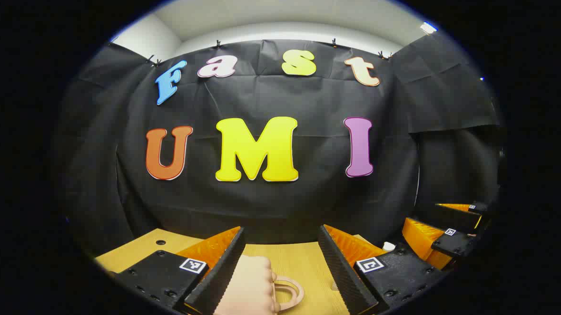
<question>How long would a straight line from the tabletop at pixel x=295, y=260 to the spot at x=249, y=198 be? A rough figure will do.</question>
<answer>around 339 millimetres</answer>
<question>How long would a straight line from the spot at x=345, y=91 to the spot at x=205, y=132 be? A rough figure will do.</question>
<answer>around 682 millimetres</answer>
<question>How long would a straight line from the spot at x=381, y=227 to the spot at x=265, y=218 be? A rough figure will do.</question>
<answer>around 582 millimetres</answer>
<question>How long would a straight line from the spot at x=191, y=242 to the spot at x=398, y=184 be? A rough figure will do.</question>
<answer>around 1032 millimetres</answer>
<question>What's the z-distance of the tabletop at pixel x=295, y=260 from the camera? A rough figure will do.</question>
<answer>around 448 millimetres</answer>
<question>Report the depth value at the spot at x=265, y=218. A rough figure will do.</question>
<answer>around 555 millimetres</answer>
<question>Can you tell me which is farther away, the spot at x=191, y=242 or the spot at x=345, y=91?</question>
<answer>the spot at x=345, y=91</answer>
